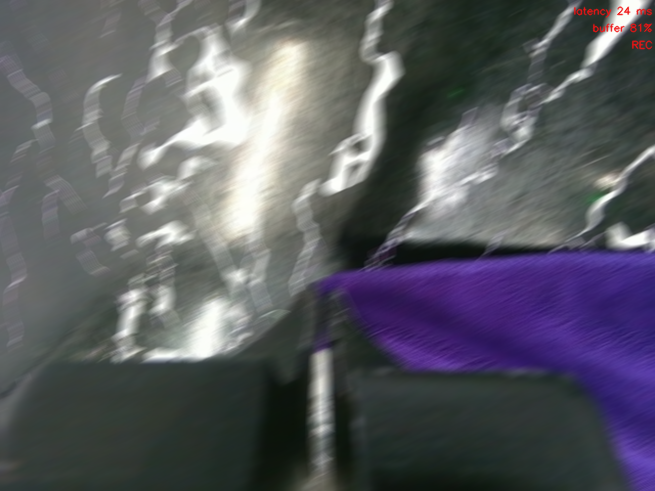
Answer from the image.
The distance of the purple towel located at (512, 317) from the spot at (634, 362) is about 52 millimeters.
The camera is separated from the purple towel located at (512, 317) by 155 millimeters.
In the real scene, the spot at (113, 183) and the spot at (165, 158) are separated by 28 millimeters, point to point.
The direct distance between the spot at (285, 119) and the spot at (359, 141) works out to 28 millimeters.
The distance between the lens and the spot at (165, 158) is 158 millimeters.
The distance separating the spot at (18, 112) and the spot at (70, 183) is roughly 32 millimeters.
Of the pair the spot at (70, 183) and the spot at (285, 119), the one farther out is the spot at (70, 183).
